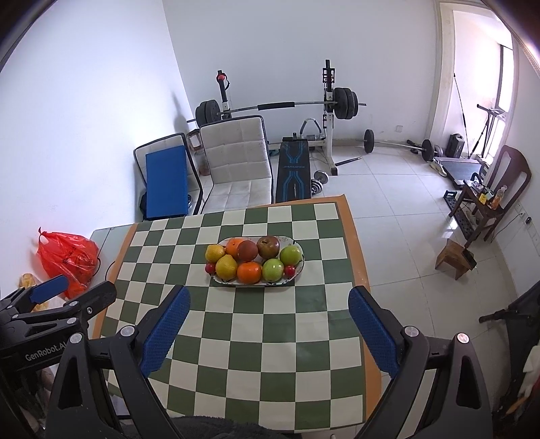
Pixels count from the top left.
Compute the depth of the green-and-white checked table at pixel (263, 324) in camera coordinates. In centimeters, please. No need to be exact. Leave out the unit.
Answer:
47
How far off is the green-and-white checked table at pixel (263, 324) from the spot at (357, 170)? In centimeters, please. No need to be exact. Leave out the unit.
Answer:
193
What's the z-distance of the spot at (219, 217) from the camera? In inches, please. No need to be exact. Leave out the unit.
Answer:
28
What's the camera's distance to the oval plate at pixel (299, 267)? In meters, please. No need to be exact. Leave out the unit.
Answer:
0.53
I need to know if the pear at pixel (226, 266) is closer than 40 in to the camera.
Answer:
Yes
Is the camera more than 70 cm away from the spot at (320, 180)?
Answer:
Yes
